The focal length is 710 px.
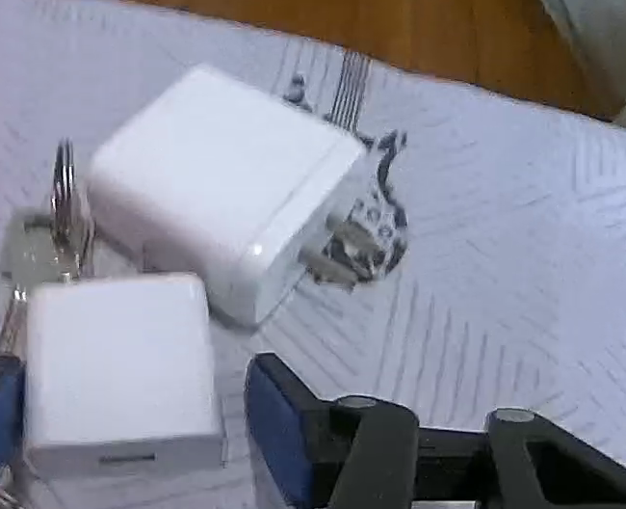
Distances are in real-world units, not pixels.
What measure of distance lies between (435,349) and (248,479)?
60mm

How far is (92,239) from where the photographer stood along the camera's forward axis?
19.4cm

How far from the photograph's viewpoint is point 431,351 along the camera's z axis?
0.624 ft

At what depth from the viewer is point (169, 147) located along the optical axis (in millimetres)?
180

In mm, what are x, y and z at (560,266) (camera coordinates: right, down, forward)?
(76, 4, 210)

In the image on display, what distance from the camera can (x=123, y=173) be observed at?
175 millimetres

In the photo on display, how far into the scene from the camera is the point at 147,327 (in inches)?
5.59

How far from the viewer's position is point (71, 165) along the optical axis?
206 millimetres

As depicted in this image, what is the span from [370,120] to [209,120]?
2.64 inches

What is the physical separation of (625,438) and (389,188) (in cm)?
10.2

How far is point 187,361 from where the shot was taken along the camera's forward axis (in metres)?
0.139

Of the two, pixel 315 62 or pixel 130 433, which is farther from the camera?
pixel 315 62

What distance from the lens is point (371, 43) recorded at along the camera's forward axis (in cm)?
140.5

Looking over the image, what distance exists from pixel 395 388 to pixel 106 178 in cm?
9.1

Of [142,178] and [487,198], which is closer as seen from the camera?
[142,178]

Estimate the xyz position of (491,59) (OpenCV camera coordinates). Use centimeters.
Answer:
(38.3, -38.9, 142.5)

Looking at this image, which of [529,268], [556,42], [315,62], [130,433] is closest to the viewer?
[130,433]

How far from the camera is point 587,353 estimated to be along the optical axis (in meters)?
0.195

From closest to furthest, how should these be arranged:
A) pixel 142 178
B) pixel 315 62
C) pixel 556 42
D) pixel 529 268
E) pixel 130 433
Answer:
1. pixel 130 433
2. pixel 142 178
3. pixel 529 268
4. pixel 315 62
5. pixel 556 42

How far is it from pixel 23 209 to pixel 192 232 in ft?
0.200

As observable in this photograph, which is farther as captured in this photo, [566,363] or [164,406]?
[566,363]

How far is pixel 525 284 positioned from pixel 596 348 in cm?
2.9

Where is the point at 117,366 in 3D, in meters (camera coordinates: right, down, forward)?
(-0.038, 0.022, 0.136)
